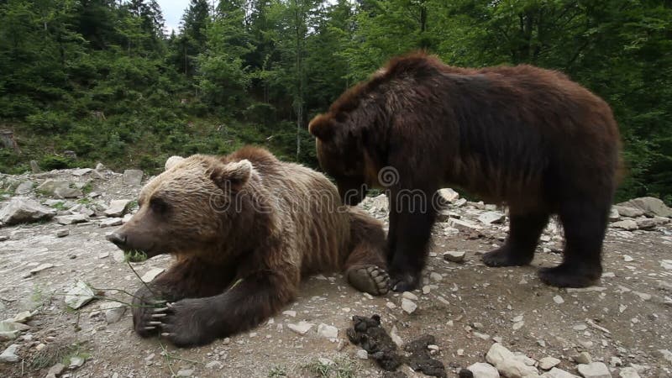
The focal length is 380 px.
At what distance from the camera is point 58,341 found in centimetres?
254

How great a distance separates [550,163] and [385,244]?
1.65 metres

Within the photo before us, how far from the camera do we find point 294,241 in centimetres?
312

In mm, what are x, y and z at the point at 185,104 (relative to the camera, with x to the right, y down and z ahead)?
(-9636, -5395, 24422)

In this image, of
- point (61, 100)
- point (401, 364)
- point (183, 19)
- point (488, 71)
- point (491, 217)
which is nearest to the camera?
point (401, 364)

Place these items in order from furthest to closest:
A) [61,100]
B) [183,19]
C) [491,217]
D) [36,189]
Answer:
[183,19] → [61,100] → [36,189] → [491,217]

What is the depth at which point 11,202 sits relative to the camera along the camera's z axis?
231 inches

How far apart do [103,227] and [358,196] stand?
12.1ft

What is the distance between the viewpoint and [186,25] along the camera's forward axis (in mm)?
31172

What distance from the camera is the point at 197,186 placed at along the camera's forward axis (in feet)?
9.06

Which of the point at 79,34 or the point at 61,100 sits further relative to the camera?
the point at 79,34

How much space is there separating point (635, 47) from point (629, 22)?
516 millimetres

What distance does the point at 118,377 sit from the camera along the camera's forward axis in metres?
2.24

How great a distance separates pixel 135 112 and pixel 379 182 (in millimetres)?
21118

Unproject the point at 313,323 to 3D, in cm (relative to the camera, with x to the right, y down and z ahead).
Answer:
(-16, 96, 271)

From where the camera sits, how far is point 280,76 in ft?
78.5

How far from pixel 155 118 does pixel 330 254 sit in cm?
2032

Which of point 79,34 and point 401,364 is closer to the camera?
point 401,364

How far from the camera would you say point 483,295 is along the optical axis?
3389 millimetres

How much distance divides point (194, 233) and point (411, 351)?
1.70 metres

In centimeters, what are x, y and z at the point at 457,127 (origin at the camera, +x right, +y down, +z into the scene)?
(105, -54, 331)

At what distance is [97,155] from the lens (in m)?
16.3

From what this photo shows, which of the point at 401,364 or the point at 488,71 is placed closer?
the point at 401,364
